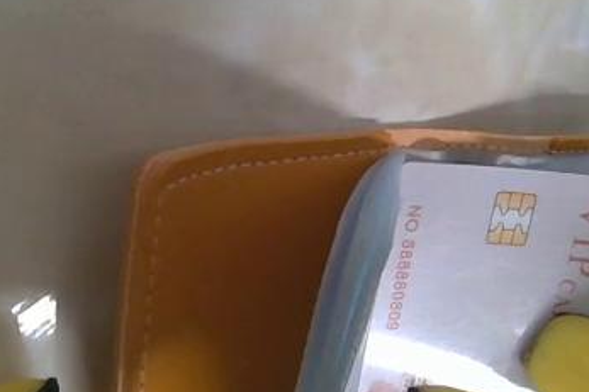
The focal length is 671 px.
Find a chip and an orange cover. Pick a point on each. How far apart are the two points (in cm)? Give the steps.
Chip: at (513, 216), depth: about 13.0 cm
Orange cover: at (206, 302), depth: about 11.0 cm
Offset across the image: about 6.1 cm
Depth offset = 13.0 - 11.0 = 2.0 cm
Distance = sqrt(offset across the image^2 + depth offset^2) = sqrt(6.1^2 + 2.0^2) = 6.4 cm
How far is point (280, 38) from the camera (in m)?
0.107
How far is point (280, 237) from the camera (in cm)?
11.4
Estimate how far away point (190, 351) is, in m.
0.111
